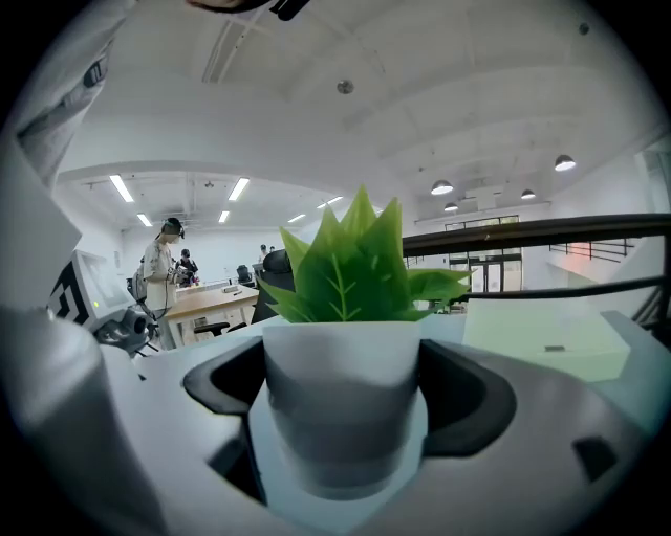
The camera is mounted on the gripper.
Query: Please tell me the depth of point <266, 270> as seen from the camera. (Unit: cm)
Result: roughly 108.0 cm
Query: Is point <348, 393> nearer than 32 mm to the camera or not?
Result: no
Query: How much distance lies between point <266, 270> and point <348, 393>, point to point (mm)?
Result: roughly 1156 mm
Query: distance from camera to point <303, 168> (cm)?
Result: roughly 221.4 cm
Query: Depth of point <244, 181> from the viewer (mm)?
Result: roughly 2924 mm
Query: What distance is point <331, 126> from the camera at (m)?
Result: roughly 2.440 m
